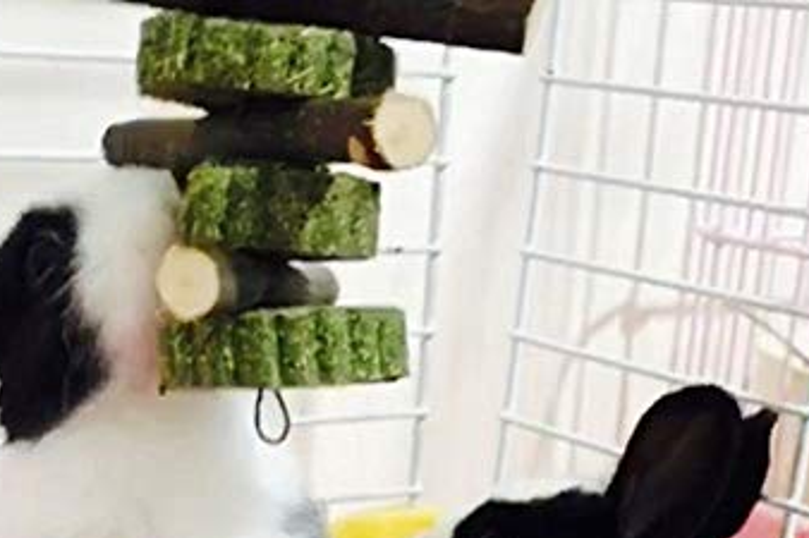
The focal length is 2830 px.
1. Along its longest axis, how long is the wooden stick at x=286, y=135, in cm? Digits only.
7.5
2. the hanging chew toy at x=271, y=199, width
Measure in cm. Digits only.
7.0
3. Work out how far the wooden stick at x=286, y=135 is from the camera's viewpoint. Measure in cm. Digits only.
64.1
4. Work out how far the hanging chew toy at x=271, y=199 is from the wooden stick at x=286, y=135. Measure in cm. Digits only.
1.6
